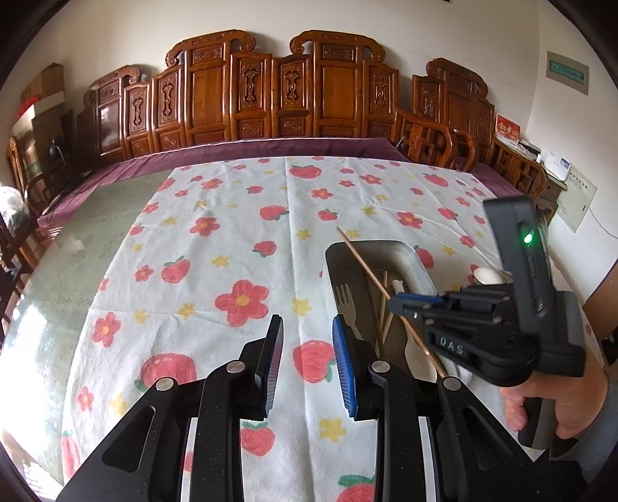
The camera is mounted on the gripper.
### The surface at column 157, row 121 is it farther from camera than the surface at column 364, row 174? (yes/no)
yes

### Which one is more in the foreground, the surface at column 440, row 296 or the surface at column 367, row 315?
the surface at column 440, row 296

### Who is nearer to the camera, the surface at column 160, row 300 or the surface at column 326, row 447?
the surface at column 326, row 447

### What's the camera depth reading for the surface at column 419, row 167?
25.6 in

